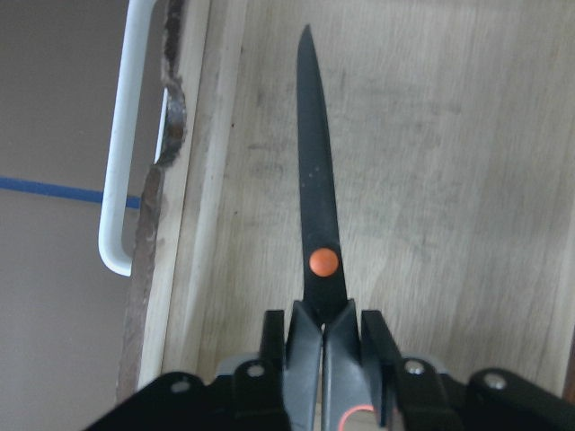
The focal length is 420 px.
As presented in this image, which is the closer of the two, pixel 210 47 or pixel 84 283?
pixel 210 47

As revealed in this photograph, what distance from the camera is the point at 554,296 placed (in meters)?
0.245

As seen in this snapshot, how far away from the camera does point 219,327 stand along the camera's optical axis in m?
0.262

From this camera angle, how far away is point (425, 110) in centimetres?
24.5

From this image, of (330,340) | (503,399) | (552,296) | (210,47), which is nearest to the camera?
(503,399)

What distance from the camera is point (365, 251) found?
0.250 m

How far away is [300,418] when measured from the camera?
5.55 inches

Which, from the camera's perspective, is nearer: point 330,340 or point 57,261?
point 330,340

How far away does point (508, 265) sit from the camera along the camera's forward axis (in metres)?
0.245

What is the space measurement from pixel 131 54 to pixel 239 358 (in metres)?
0.181

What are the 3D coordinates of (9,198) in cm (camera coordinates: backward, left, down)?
(-34.6, 23.5, -1.3)

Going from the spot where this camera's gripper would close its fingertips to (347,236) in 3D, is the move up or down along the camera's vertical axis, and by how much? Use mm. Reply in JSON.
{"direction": "up", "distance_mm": 45}

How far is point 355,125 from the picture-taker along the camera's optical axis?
249mm

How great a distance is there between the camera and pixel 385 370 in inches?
4.76

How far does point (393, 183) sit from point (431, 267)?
5.5 centimetres

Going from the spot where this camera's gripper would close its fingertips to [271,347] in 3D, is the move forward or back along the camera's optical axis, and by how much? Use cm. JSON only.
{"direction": "back", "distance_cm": 3.1}

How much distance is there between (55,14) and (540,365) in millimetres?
438

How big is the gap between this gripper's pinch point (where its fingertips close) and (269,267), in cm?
10.4

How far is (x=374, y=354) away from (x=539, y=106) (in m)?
0.192

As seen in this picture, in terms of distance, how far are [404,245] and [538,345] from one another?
0.323 feet

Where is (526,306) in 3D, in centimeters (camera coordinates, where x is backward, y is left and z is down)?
(-24.6, -13.9, 5.5)

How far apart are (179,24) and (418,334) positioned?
213 millimetres

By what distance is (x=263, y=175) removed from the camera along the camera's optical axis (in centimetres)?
25.7

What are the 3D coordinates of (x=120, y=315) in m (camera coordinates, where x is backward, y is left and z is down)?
(-0.356, 0.146, 0.087)

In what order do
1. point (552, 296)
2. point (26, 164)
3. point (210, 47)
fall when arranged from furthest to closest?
point (26, 164) → point (552, 296) → point (210, 47)

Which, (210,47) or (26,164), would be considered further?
(26,164)

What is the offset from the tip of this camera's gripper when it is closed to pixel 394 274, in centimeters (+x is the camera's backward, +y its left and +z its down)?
(-8.9, -5.0, -2.2)
